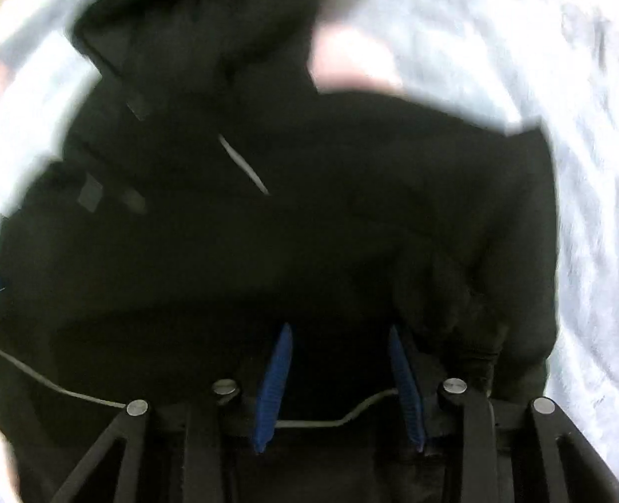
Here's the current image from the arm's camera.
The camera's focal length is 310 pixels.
I'm trying to figure out how much farther back the spot at pixel (x=327, y=112) is than the spot at pixel (x=493, y=203). Any idea?
=> 0.034 metres
What distance separates the spot at pixel (x=382, y=190) from the camera?
=> 0.139 metres
How much is the distance from the spot at pixel (x=574, y=415) to the spot at pixel (x=424, y=438)?
=> 0.161 metres
Work out how far the spot at pixel (x=424, y=438) is from the camera's viewpoint.
=> 0.060 metres
Verify: the spot at pixel (x=97, y=163) has smaller depth from the camera than the spot at pixel (x=574, y=415). (Y/N)
=> N
How far away from the viewer does the spot at pixel (x=205, y=126) sit?
=> 0.158 metres
The spot at pixel (x=327, y=112) and the spot at pixel (x=205, y=126): distance?
=> 0.070 metres
